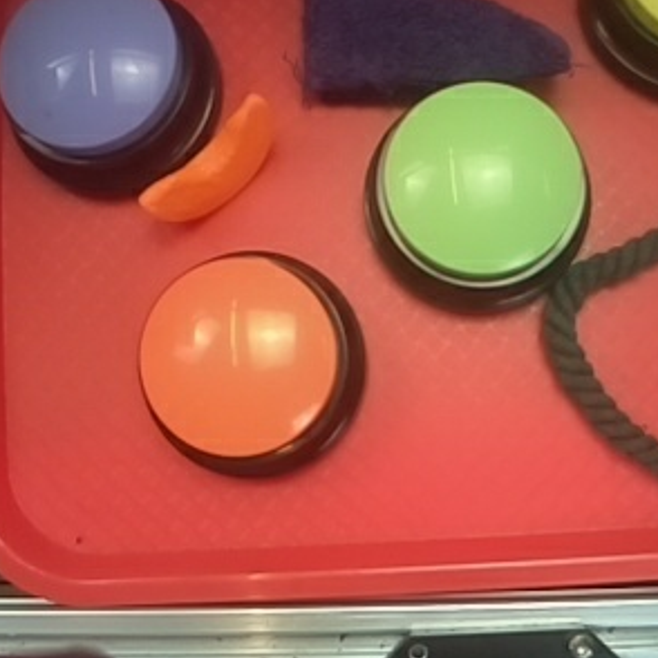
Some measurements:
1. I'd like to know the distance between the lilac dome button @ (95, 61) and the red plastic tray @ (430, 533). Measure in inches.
8.6 in
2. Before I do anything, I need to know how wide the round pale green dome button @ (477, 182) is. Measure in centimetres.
8.1 cm
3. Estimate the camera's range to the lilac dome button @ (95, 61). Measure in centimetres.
26.3 cm
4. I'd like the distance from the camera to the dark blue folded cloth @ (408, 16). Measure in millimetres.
273 mm
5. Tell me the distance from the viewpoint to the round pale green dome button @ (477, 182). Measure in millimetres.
262 mm
